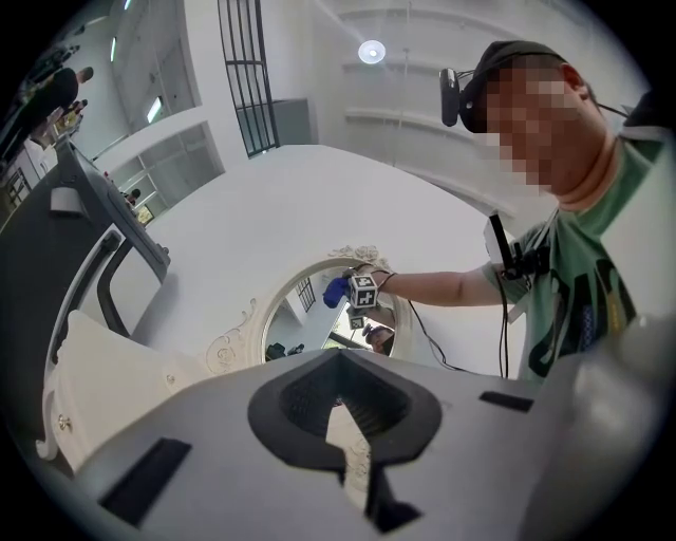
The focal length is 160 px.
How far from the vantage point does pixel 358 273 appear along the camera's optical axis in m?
0.527

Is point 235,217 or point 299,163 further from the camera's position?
point 299,163

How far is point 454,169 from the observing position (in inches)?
131.92

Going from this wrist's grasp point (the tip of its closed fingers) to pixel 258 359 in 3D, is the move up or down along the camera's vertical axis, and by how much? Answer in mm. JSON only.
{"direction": "down", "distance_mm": 242}

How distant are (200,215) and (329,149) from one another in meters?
1.977

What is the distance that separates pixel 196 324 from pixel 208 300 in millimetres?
118

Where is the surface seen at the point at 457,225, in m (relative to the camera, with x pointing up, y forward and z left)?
(0.294, 0.898, -0.812)

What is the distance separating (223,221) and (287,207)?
0.489m

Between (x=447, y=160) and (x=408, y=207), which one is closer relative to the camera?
(x=408, y=207)

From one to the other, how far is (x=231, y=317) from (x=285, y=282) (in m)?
0.256

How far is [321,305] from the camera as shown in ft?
2.159

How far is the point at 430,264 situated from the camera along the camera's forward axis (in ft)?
2.273

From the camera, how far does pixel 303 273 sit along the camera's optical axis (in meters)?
0.658

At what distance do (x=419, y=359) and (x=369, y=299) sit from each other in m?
0.285

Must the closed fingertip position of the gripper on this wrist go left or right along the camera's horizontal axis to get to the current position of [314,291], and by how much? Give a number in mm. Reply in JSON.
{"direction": "left", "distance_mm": 107}

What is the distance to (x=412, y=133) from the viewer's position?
3230 mm

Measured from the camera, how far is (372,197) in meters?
1.087

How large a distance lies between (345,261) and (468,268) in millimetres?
629

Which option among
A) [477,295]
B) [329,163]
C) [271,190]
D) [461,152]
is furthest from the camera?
[461,152]

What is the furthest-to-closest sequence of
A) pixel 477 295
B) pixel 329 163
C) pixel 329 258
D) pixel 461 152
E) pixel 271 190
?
1. pixel 461 152
2. pixel 329 163
3. pixel 271 190
4. pixel 329 258
5. pixel 477 295

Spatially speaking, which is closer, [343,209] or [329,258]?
[329,258]

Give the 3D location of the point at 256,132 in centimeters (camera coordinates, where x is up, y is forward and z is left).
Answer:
(232.7, 203.4, 136.6)

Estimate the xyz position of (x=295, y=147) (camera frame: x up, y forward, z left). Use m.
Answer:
(2.102, 2.300, 0.712)

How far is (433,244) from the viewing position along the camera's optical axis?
77.7 centimetres

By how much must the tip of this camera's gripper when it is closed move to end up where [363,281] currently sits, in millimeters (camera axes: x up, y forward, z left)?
(17, 353, -72)

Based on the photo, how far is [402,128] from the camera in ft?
10.593

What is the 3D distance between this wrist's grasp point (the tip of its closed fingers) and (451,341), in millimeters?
594
